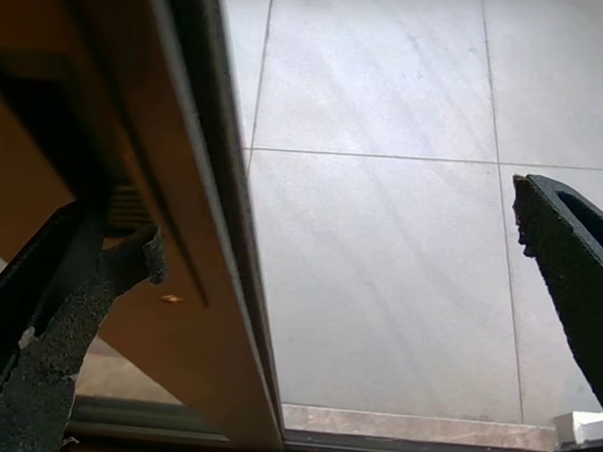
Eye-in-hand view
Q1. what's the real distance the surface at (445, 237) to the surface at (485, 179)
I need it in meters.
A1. 0.19 m

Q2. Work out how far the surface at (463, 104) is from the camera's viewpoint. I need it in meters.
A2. 1.47 m

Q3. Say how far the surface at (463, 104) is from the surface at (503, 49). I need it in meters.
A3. 0.23 m

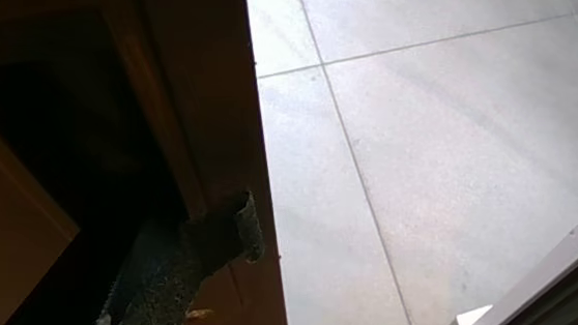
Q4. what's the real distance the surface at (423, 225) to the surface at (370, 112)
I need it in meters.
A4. 0.26 m

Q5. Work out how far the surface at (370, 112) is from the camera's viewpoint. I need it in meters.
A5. 1.38 m

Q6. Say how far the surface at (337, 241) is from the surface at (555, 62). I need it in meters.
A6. 0.66 m

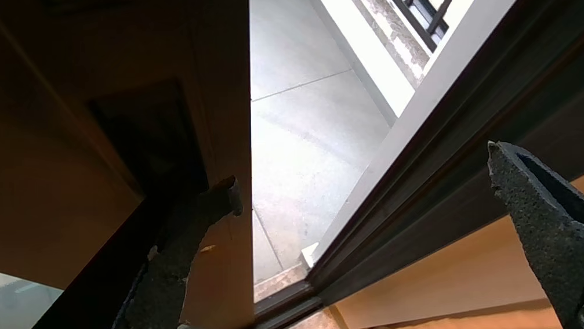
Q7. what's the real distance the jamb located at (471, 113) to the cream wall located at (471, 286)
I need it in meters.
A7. 0.26 m

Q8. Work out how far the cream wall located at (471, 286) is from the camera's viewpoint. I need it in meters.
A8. 0.45 m

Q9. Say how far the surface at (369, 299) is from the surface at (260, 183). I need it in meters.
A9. 0.62 m

